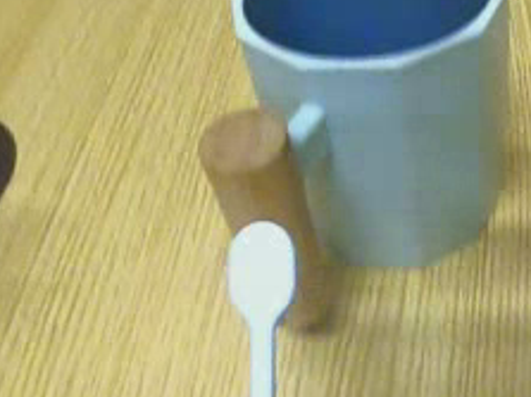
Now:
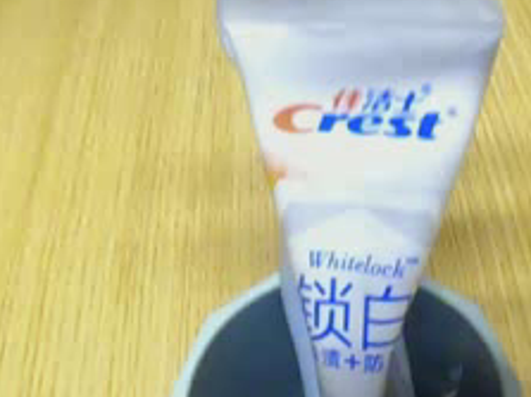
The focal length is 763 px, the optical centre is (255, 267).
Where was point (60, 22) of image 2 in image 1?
out of view
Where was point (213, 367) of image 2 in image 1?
[269, 7]
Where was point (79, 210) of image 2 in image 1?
[194, 2]
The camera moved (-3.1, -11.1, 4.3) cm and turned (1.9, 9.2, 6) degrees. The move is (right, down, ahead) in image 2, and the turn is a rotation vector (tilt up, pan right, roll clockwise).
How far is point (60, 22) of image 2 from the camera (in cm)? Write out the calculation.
Same point in image 1: out of view, so can't triangulate
Depth by eye ≈ 42.6 cm
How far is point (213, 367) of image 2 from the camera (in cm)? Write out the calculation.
Same point in image 1: (269, 7)
Lens distortion: too large to triangulate
Depth by eye ≈ 18.6 cm
